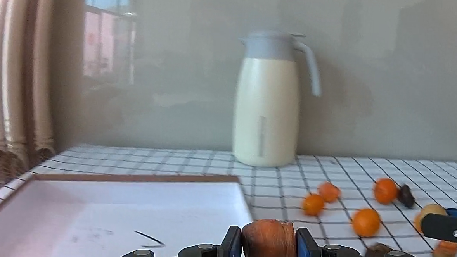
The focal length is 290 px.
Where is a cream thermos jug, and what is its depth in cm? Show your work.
Pixel: (265, 123)
Edge pixels: (270, 165), (284, 33)
Size in pixels = sqrt((284 - 270)^2 + (165 - 33)^2) = 133 px
True size ≈ 27.1 cm
Distance from the camera = focal length * true size / size in pixels = 290 * 27.1 / 133 = 59.1 cm
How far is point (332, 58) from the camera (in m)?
0.654
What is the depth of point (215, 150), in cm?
71.2
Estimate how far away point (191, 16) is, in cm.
61.4
